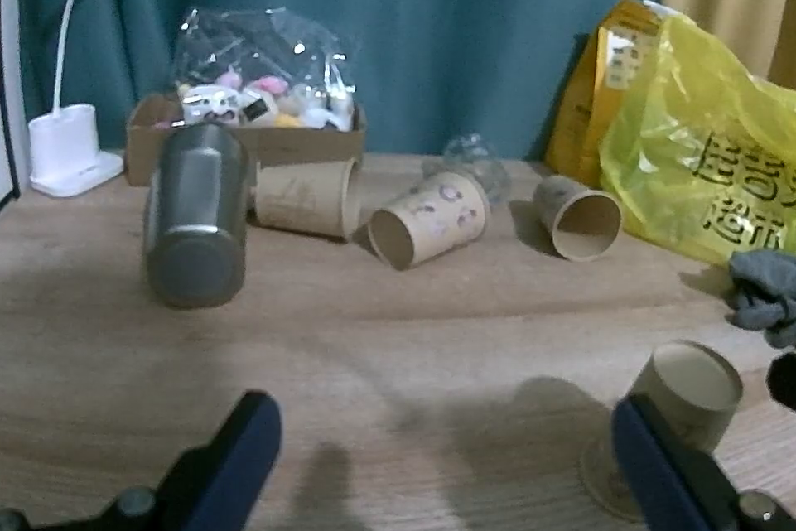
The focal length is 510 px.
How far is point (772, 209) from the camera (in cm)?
48.1
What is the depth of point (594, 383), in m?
0.332
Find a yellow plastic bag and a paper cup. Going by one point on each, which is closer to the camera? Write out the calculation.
Yellow plastic bag: pixel (718, 161), depth ≈ 51.0 cm
Paper cup: pixel (437, 217), depth ≈ 40.3 cm
Depths: 40.3 < 51.0
Closer to the camera: paper cup
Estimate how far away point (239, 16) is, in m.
0.474
